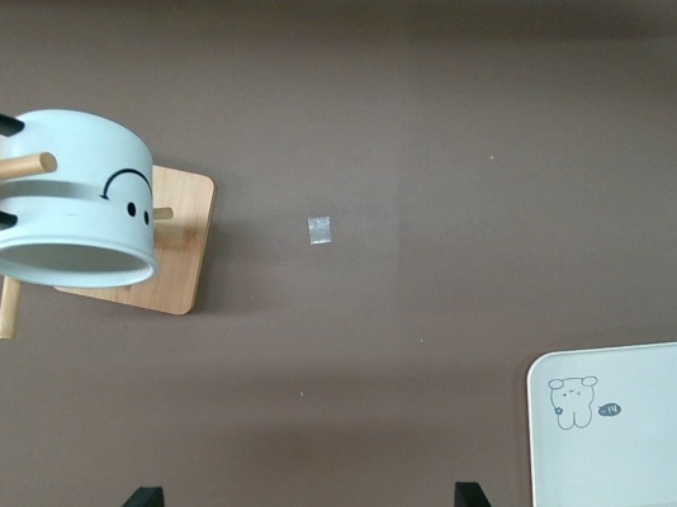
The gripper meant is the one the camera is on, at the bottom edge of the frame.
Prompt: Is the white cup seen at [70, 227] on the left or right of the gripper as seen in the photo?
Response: left

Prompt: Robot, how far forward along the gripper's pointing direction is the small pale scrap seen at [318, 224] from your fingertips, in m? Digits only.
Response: 0.411

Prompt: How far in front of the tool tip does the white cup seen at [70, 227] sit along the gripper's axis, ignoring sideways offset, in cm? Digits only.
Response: 11.2

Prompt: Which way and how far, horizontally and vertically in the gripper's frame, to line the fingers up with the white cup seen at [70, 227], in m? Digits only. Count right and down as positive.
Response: -0.140, -0.098

